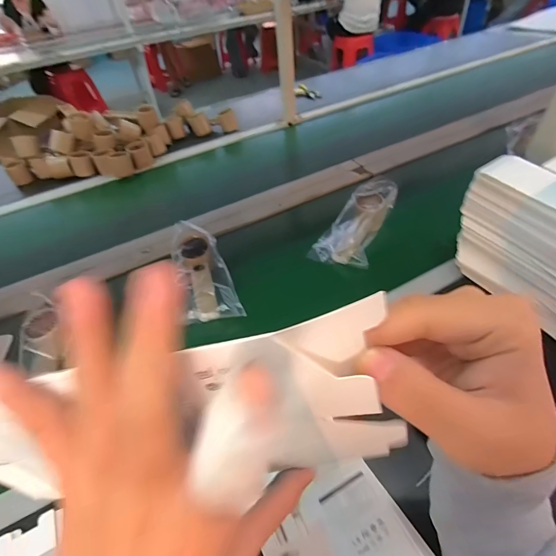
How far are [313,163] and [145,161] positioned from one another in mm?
555

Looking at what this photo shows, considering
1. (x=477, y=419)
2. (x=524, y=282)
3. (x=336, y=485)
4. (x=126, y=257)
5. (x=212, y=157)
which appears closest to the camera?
(x=477, y=419)

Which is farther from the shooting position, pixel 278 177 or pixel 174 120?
pixel 278 177

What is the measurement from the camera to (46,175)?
943 millimetres

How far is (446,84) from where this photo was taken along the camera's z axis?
106.3 cm

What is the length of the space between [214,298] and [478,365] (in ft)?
1.48

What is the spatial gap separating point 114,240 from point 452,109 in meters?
1.17

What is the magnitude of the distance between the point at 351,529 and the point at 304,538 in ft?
0.14

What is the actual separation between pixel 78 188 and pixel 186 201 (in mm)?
310

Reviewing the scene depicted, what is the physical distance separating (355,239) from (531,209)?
0.854 ft

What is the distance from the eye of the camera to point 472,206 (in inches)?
18.23

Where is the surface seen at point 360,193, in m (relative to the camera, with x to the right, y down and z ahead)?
(0.161, -0.166, 0.655)

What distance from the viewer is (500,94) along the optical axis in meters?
0.97

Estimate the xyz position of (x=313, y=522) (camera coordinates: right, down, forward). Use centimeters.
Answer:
(3.2, 22.0, 30.1)

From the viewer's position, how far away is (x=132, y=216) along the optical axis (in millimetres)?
1046

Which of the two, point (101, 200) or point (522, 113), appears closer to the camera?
point (522, 113)

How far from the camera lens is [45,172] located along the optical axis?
940 millimetres

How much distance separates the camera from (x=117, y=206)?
1.02 metres

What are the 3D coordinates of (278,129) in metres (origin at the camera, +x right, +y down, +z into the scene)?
(0.002, -0.479, 1.078)

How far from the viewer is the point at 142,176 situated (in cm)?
102.0

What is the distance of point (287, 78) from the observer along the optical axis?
3.184 feet

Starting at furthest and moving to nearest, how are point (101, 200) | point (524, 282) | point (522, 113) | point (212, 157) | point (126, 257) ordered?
point (212, 157), point (101, 200), point (522, 113), point (126, 257), point (524, 282)

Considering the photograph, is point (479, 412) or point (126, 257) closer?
point (479, 412)
